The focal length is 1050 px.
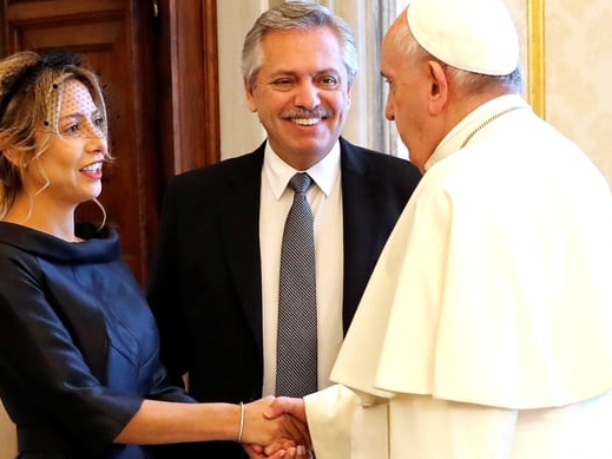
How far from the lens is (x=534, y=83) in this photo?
396 cm

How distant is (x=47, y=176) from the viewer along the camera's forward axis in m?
2.43

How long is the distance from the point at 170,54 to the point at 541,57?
1563 millimetres

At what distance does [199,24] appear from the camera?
180 inches

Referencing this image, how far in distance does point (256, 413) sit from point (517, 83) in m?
1.02

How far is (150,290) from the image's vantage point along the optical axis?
2.84 meters

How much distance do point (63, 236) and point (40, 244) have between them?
0.59ft

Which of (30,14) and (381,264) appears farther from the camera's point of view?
(30,14)

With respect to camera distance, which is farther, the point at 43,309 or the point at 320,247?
the point at 320,247

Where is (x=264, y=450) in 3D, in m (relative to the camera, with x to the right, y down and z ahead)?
(-0.10, 0.55, 2.60)

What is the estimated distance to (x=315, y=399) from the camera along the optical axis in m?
2.54

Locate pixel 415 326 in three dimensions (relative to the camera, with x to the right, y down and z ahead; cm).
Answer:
(20, 17, 188)

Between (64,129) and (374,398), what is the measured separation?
981 mm

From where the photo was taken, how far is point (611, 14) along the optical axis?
381 cm

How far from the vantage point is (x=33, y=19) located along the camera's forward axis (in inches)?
183

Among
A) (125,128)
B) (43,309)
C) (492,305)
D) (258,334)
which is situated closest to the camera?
(492,305)

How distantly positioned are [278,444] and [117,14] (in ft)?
8.13

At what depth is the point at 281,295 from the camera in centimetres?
268

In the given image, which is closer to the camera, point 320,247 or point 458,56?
point 458,56

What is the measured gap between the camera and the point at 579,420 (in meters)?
1.94

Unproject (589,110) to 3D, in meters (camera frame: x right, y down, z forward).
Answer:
(1.05, -0.44, 3.88)

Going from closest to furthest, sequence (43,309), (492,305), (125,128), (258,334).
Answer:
(492,305) → (43,309) → (258,334) → (125,128)

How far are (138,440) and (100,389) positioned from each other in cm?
17
